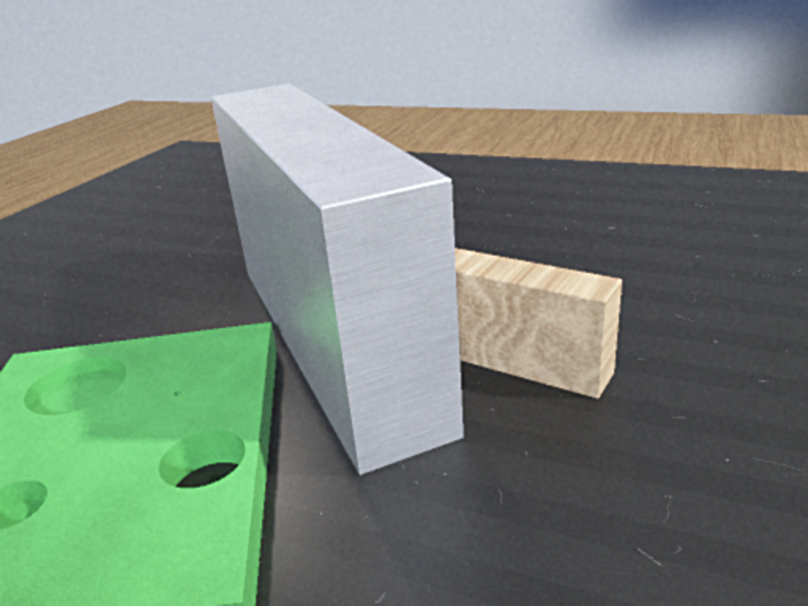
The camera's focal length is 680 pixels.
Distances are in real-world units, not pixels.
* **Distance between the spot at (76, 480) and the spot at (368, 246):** 178 mm
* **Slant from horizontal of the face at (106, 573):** 0 deg
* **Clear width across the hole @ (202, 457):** 41 mm
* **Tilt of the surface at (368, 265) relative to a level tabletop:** 90 deg
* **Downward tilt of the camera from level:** 29 deg
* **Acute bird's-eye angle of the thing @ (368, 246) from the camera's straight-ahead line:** 21 deg
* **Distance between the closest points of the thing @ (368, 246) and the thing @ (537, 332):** 22 mm
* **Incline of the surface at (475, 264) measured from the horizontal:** 0 deg
